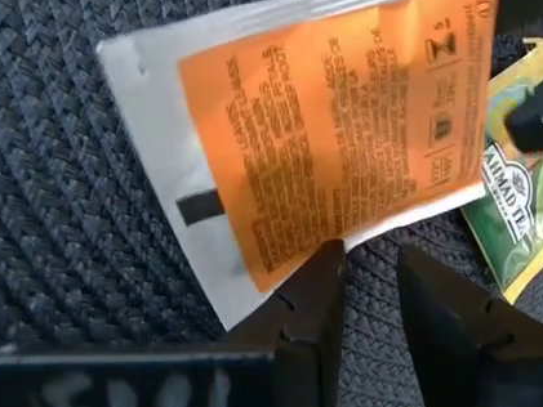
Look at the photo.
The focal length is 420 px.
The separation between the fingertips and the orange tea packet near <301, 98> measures 0.05 metres.
